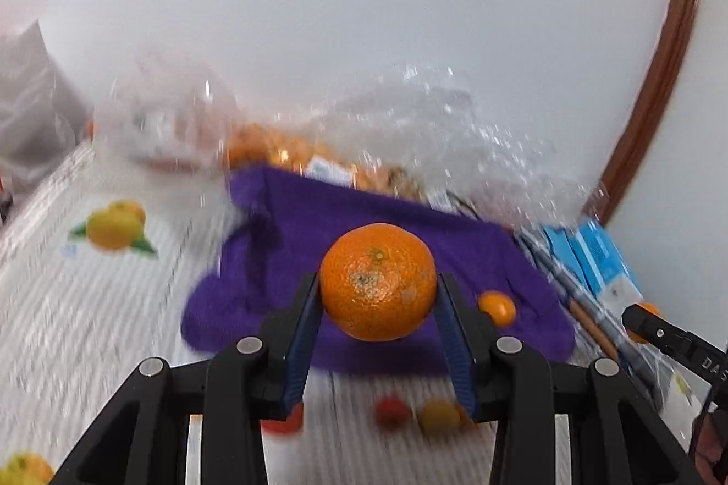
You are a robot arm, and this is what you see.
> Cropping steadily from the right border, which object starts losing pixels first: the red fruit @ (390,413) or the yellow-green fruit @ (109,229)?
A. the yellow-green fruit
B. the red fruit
B. the red fruit
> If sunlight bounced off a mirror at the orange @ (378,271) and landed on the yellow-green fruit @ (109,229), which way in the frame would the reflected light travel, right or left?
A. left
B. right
A. left
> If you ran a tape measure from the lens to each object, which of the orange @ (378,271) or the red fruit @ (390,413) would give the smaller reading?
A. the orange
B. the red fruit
A. the orange
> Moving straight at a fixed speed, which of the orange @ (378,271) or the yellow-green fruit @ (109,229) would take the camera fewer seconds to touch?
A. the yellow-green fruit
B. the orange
B. the orange
